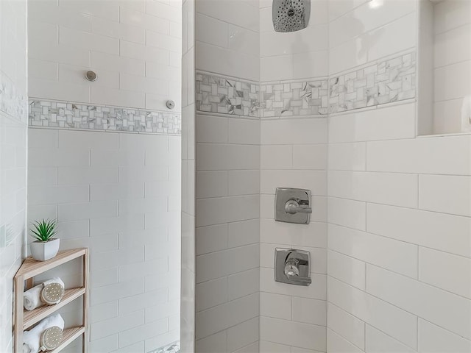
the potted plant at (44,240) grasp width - 12cm
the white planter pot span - 11cm
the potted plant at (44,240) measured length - 17cm
